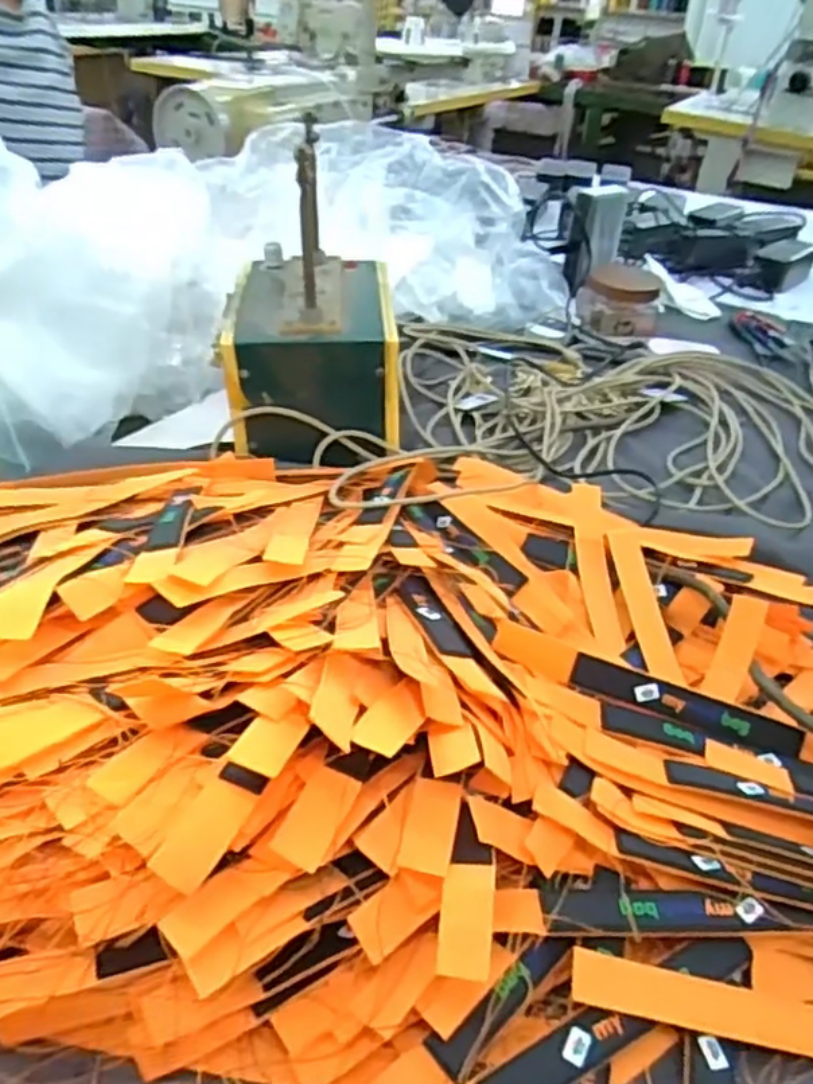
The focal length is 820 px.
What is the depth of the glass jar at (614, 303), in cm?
96.3
